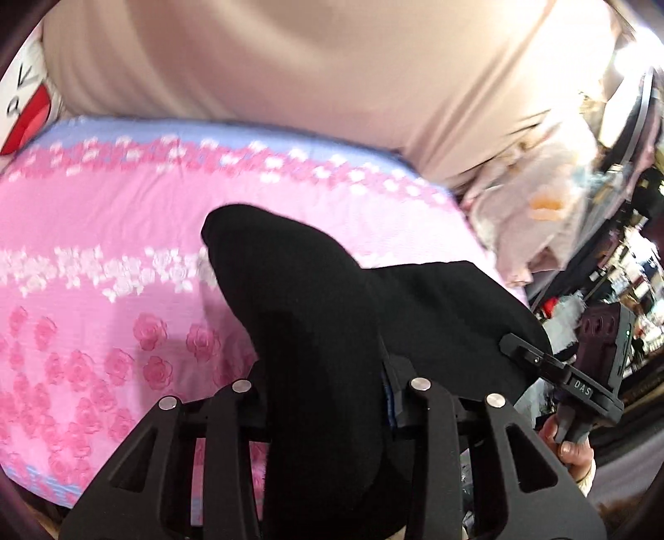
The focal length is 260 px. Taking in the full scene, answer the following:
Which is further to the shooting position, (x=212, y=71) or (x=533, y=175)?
(x=533, y=175)

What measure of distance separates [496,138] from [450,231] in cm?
35.1

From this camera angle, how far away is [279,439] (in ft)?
0.214

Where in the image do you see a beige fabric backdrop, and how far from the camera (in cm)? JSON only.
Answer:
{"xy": [291, 62], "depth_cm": 33.6}

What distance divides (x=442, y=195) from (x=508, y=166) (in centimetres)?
24.4

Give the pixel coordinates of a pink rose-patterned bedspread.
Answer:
(104, 232)

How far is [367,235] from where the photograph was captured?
432 mm

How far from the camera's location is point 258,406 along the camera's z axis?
0.239 ft

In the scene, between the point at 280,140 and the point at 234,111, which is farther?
the point at 280,140

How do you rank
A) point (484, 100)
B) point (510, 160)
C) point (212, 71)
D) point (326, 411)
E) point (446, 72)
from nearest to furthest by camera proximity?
1. point (326, 411)
2. point (212, 71)
3. point (446, 72)
4. point (484, 100)
5. point (510, 160)

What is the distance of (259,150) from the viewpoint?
47.1 cm

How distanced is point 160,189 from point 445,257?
544 mm

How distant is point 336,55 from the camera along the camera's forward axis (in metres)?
0.340

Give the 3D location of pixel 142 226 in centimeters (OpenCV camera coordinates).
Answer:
(-24.2, -5.6, 26.1)

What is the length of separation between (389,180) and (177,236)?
51.3 centimetres

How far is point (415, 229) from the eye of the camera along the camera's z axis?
51.9 centimetres

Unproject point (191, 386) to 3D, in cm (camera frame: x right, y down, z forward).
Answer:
(-12.5, 10.5, 18.9)

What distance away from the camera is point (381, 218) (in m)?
0.490

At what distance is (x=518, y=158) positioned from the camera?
0.553 meters
